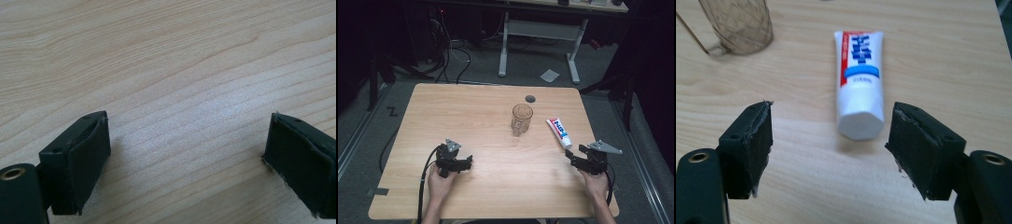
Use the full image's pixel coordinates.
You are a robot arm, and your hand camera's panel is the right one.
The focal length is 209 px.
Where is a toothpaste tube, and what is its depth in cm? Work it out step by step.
Pixel: (858, 80)
Opposite edges: (837, 85), (881, 85)
Size in the image = 881 - 837 = 44 px
Physical size: about 3.7 cm
Distance from the camera = focal length * physical size / size in the image = 209 * 3.7 / 44 = 17.6 cm
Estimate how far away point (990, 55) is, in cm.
23.1
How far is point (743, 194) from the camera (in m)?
0.072
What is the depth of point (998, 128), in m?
0.175
